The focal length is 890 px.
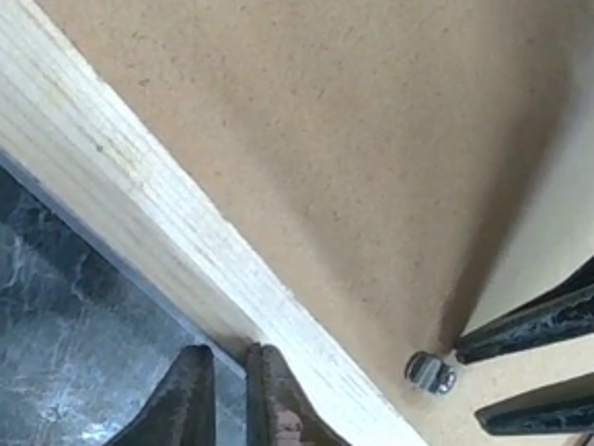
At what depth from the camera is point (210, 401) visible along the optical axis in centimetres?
11.9

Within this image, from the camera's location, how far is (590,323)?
179mm

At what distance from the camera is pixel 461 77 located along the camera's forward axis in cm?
17.3

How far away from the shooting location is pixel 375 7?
15.0cm

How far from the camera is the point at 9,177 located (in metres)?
0.128

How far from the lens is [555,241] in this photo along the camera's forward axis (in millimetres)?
220

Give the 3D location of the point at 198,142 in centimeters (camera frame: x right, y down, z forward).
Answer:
(-1.5, -1.2, 13.6)

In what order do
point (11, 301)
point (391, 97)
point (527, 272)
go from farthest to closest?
point (527, 272) > point (391, 97) > point (11, 301)

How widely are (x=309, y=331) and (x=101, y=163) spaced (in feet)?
0.181

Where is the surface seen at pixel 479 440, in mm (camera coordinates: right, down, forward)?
(48, 57, 235)

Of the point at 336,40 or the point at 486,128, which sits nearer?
the point at 336,40

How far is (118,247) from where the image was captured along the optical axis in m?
0.122

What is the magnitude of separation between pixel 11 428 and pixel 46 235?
0.113ft

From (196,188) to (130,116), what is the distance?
16 millimetres

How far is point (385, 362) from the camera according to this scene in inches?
7.54

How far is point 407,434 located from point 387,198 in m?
0.053

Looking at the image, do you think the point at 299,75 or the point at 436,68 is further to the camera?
the point at 436,68

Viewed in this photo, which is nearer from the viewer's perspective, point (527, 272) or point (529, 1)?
point (529, 1)

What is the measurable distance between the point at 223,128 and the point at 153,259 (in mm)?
25

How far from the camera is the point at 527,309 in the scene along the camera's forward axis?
0.193 m

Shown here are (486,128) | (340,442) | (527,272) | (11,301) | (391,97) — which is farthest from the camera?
(527,272)

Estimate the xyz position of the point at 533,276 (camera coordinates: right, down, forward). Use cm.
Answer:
(5.7, 1.3, 21.9)
